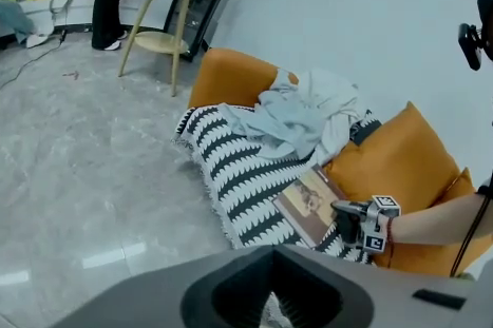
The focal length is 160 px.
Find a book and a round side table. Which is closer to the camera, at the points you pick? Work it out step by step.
Book: at (308, 205), depth ~ 41.1 cm
Round side table: at (156, 41), depth ~ 70.4 cm
Depths: 41.1 < 70.4
Answer: book
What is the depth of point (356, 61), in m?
0.674
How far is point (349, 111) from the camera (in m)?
0.556
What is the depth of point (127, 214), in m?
0.487
